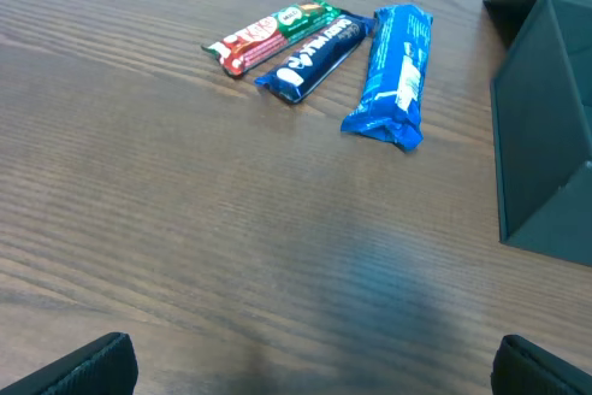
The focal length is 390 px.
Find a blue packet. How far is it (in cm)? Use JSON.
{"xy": [292, 78], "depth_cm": 29.0}
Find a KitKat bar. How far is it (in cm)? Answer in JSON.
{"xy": [244, 48], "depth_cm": 30.7}
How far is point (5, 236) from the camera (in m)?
0.213
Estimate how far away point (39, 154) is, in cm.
24.8
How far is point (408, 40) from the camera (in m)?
0.304
